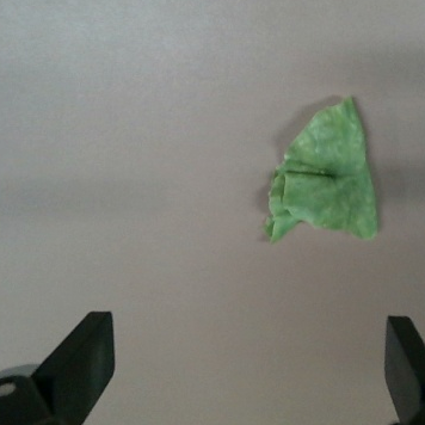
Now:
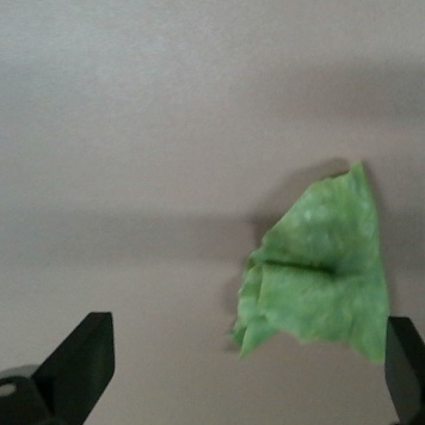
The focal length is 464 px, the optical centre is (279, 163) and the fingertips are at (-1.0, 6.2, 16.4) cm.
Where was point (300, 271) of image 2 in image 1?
[311, 176]
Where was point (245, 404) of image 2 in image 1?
[276, 278]
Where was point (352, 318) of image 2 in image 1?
[349, 209]
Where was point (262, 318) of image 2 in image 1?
[286, 212]
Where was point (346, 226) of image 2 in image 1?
[341, 141]
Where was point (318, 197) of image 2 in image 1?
[321, 121]
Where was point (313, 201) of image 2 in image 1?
[318, 124]
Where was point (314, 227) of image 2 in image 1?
[319, 142]
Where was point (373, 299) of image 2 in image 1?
[363, 193]
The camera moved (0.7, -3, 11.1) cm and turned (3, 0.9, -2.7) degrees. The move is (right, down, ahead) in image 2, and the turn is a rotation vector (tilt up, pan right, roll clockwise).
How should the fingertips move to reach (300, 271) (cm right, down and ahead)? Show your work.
In image 1: (311, 176)
Lens distortion: small
With the camera's turn undone = (311, 176) rotated by (-3, -0.9, 2.7) degrees = (303, 202)
Disparity in y = 202 − 271 = -69 px
Pixels from centre = 202 − 163 = 39 px
Depth = (focal length × move down − pixels from centre × move ahead) ÷ disparity = (464 × (-3) − 39 × 11.1) ÷ (-69) = (-1392 − 432.9) ÷ (-69) = -1824.9 ÷ (-69) = 26.4 cm
Right of the camera = (x − centre x) × depth ÷ focal length = (300 − 279) × 26.4 ÷ 464 = 1.2 cm
Down from the camera = (y − centre y) × depth ÷ focal length = (271 − 163) × 26.4 ÷ 464 = 6.1 cm
From the fingertips = (right, down, depth) − fingertips = (1.2, 6.1, 26.4) − (-1.0, 6.2, 16.4) = (2.2, -0.1, 10.0) cm
If I closed now, would that point be between the fingertips? no
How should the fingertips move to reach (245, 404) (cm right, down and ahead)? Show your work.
In image 1: (276, 278)
Lens distortion: small
With the camera's turn undone = (276, 278) rotated by (-3, -0.9, 2.7) degrees = (263, 304)
Disparity in y = 304 − 404 = -100 px
Pixels from centre = 304 − 163 = 141 px
Depth = (focal length × move down − pixels from centre × move ahead) ÷ disparity = (464 × (-3) − 141 × 11.1) ÷ (-100) = (-1392 − 1565.1) ÷ (-100) = -2957.1 ÷ (-100) = 29.6 cm
Right of the camera = (x − centre x) × depth ÷ focal length = (245 − 279) × 29.6 ÷ 464 = -2.2 cm
Down from the camera = (y − centre y) × depth ÷ focal length = (404 − 163) × 29.6 ÷ 464 = 15.4 cm
From the fingertips = (right, down, depth) − fingertips = (-2.2, 15.4, 29.6) − (-1.0, 6.2, 16.4) = (-1.2, 9.2, 13.2) cm
If I closed now, would that point be between the fingertips? no
